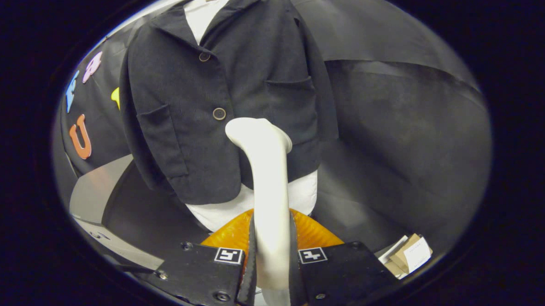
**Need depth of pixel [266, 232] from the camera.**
0.100 m

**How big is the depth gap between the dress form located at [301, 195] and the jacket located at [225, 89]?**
0.128 m

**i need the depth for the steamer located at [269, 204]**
0.115 m

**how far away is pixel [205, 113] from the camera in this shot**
0.225 m

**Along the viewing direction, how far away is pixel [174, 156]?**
0.243 m

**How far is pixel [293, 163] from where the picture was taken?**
0.298 m

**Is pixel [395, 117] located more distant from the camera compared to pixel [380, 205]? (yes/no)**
no

